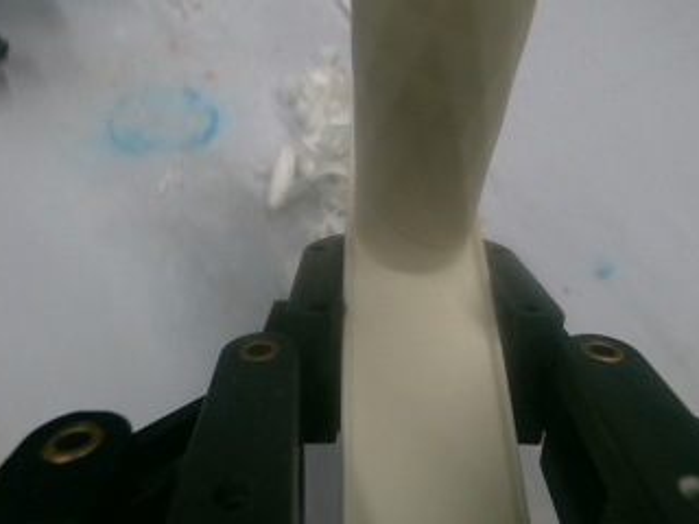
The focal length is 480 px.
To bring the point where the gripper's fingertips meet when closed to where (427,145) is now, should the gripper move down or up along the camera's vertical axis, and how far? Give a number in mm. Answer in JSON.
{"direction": "up", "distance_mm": 28}

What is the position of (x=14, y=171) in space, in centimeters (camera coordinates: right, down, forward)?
(-13.8, -3.7, 19.8)

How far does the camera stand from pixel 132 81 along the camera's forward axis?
9.05 inches

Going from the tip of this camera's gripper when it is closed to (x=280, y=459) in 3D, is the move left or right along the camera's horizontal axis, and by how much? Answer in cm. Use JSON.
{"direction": "left", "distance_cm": 2.1}

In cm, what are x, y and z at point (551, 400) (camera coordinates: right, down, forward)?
(3.3, 2.3, 7.7)

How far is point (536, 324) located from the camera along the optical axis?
3.12 inches

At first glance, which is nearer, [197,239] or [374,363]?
[374,363]

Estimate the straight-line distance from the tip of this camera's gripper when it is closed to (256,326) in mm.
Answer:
79

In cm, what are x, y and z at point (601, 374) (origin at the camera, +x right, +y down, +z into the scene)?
(3.7, 1.6, 6.7)

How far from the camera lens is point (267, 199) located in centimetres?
20.3

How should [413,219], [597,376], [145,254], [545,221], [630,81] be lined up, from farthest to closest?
[630,81], [545,221], [145,254], [413,219], [597,376]

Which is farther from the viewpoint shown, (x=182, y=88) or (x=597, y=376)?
(x=182, y=88)

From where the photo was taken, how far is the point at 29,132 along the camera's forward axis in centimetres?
20.9

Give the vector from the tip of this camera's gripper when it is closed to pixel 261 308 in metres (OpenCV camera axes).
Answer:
(-0.046, 0.009, 0.066)

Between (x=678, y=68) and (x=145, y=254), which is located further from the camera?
(x=678, y=68)

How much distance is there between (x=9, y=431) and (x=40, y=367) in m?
0.020

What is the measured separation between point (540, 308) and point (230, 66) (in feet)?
0.704

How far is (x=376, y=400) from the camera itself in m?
0.078

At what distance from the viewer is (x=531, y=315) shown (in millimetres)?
79

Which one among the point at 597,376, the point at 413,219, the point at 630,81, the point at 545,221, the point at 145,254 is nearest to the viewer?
the point at 597,376

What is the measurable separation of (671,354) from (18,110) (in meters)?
0.298

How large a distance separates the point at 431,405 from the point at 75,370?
0.443ft

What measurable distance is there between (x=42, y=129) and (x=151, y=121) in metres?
0.045

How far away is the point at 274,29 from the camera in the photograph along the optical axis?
0.261 metres

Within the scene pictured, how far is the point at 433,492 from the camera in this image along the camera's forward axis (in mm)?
69

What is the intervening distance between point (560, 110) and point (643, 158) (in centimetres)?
4.9

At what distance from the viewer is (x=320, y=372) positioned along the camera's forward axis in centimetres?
8.1
